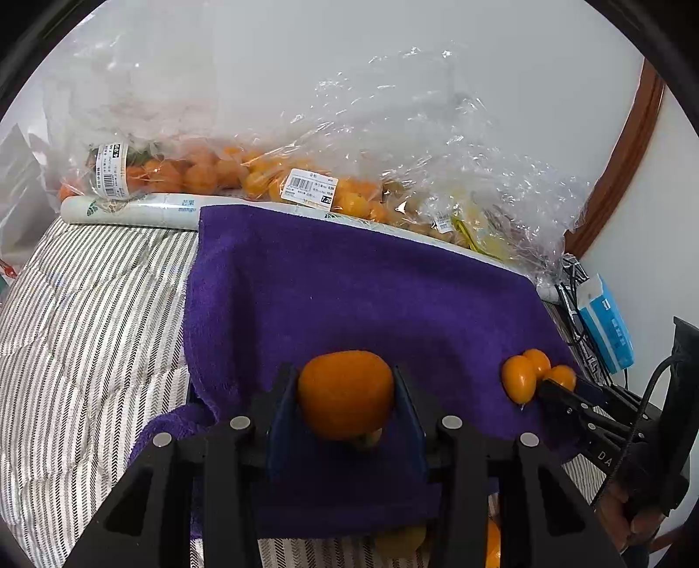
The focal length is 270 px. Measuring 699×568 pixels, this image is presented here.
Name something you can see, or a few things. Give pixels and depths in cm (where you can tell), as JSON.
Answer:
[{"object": "purple towel", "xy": [350, 297], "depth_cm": 20.9}, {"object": "small greenish fruit", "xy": [369, 438]}, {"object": "white roll", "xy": [131, 210], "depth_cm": 17.7}, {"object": "deep-orange tangerine", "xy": [345, 400], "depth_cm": 9.2}]

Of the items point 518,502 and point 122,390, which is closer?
point 518,502

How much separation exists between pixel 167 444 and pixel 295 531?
65 millimetres

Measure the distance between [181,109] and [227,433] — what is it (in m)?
0.301

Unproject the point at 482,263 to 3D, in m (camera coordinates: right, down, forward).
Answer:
(0.148, -0.043, 0.259)

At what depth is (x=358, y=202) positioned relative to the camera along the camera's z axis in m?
0.265

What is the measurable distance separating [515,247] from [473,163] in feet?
0.390

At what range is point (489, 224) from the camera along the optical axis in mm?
289

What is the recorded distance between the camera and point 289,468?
119 millimetres

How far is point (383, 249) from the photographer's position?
22.7 centimetres

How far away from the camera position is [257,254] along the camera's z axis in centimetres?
18.4

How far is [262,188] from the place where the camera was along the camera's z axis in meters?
0.259

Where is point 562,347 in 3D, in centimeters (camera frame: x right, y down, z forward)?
(23.4, 4.7, 21.6)

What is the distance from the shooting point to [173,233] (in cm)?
20.7

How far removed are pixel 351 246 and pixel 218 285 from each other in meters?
0.115

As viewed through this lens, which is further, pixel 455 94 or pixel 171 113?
pixel 455 94

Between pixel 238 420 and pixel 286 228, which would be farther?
pixel 286 228

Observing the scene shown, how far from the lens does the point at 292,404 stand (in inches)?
3.77
